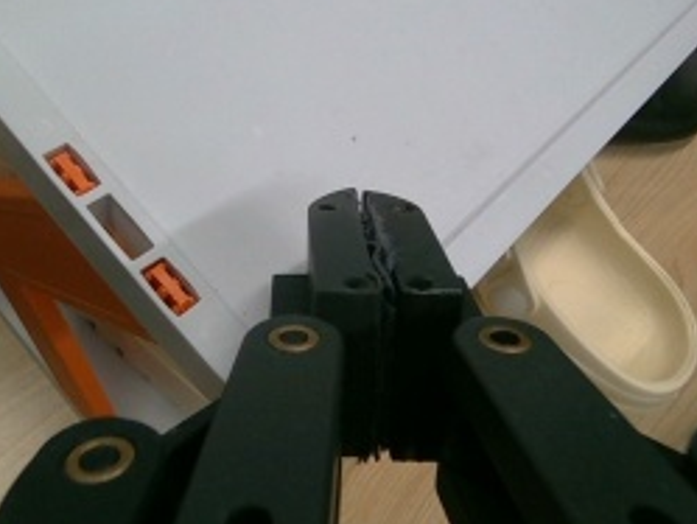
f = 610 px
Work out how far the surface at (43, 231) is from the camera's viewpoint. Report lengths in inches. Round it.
The camera is 5 in from the surface at (43, 231).
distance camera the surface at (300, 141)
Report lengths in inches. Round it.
I'd estimate 5 in.
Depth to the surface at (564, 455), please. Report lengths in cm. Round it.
6 cm.
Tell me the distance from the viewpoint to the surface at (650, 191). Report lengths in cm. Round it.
43 cm from the camera.
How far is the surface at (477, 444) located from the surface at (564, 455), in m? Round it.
Estimated: 0.02 m.
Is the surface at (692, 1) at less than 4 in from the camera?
No.
